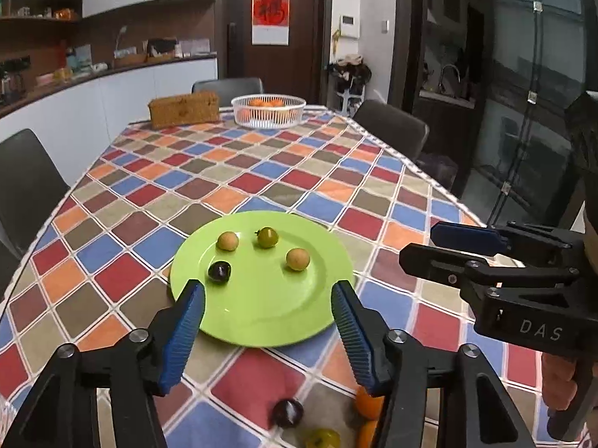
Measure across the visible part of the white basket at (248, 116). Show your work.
Actual size ~ 23.2 cm
Edge pixels: (233, 111), (303, 111)
Size in the image = 303 - 233 = 70 px
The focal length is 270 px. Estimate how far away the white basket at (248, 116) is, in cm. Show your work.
Depth = focal length * actual size / size in the image = 270 * 23.2 / 70 = 89.5 cm
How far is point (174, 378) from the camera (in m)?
0.070
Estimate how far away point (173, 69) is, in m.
1.593
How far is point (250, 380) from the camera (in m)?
0.214
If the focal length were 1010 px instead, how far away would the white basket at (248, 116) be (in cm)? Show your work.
Depth = focal length * actual size / size in the image = 1010 * 23.2 / 70 = 334.7 cm
